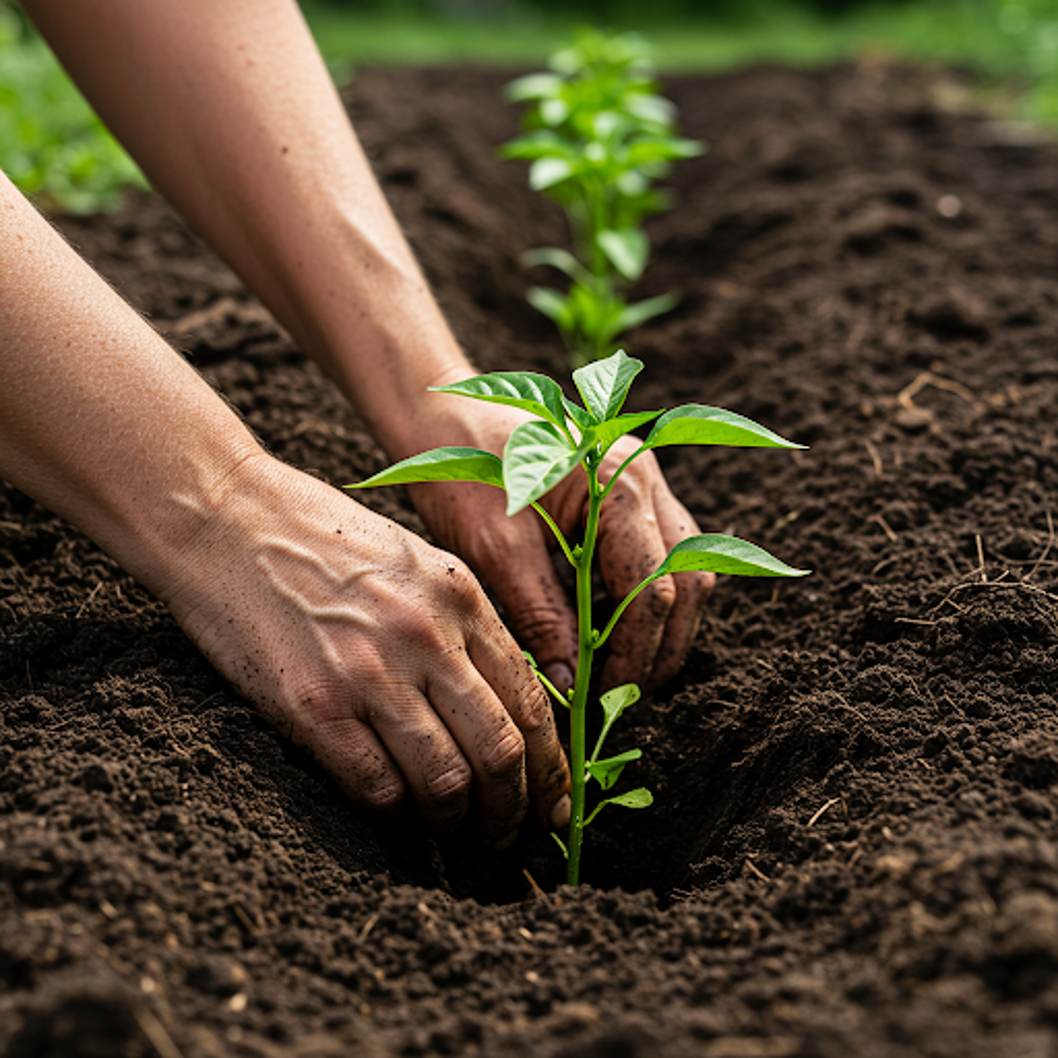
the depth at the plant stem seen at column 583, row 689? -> 56.2cm, roughly.
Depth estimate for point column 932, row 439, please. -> Roughly 76.7cm.
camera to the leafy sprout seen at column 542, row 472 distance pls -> It's 48.4cm away.
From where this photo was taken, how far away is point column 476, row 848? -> 61.3cm from the camera.
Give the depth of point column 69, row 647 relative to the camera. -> Somewhere near 59.8cm.
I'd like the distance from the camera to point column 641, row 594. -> Its depth is about 62.8cm.
